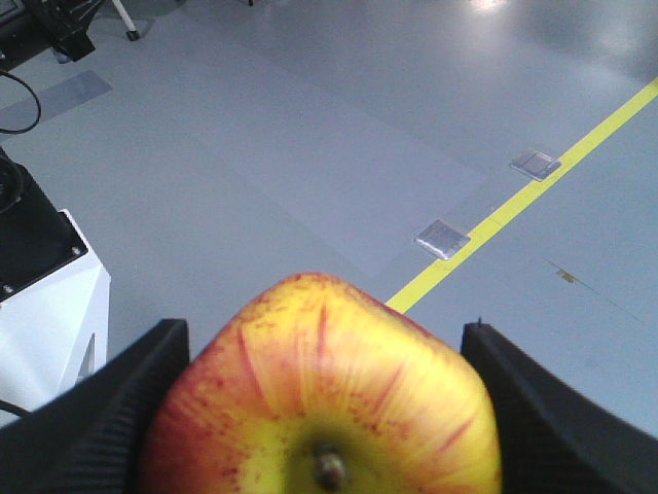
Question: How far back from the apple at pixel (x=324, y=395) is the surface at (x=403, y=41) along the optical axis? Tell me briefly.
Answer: About 7.3 feet.

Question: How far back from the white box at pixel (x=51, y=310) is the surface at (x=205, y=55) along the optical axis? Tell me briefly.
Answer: About 6.2 feet.

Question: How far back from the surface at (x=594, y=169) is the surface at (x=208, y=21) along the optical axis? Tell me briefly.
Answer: About 3.3 feet.

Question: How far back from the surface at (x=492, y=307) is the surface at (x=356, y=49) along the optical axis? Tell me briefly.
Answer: About 3.2 feet.

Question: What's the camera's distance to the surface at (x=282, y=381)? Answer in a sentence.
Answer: It's about 0.3 feet away.

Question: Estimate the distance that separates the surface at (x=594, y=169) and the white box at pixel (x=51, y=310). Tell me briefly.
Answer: Approximately 5.2 feet.

